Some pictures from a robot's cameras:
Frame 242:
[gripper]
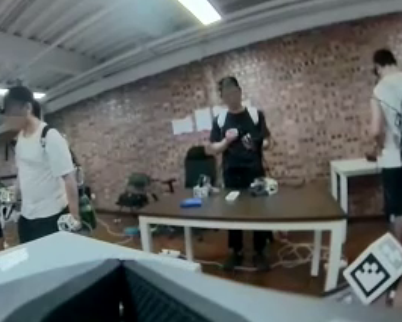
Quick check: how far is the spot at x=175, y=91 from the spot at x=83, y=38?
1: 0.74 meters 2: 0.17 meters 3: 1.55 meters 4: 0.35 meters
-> 3
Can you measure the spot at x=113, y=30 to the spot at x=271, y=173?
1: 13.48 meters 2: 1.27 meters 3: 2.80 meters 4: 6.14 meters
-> 3
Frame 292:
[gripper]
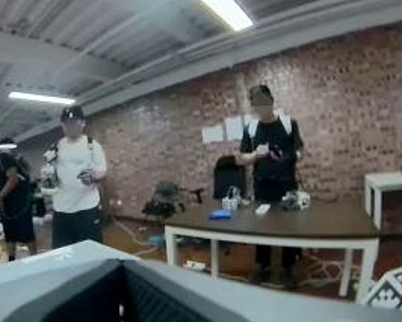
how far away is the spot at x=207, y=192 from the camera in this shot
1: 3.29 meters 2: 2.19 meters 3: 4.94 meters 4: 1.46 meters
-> 1
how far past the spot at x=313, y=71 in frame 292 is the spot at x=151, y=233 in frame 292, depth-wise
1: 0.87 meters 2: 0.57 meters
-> 2
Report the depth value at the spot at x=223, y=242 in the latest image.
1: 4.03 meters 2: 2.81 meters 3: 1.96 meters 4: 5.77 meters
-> 2
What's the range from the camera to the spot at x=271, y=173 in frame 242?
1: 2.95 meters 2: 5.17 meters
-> 1
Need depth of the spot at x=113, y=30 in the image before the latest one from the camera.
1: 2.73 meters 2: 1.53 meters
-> 1
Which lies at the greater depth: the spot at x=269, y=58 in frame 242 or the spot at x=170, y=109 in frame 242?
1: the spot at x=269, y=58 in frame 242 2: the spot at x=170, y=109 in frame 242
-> 2
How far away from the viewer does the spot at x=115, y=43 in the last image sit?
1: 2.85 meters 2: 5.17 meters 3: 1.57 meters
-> 1
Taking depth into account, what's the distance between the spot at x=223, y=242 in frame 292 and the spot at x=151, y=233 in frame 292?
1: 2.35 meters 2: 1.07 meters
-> 2
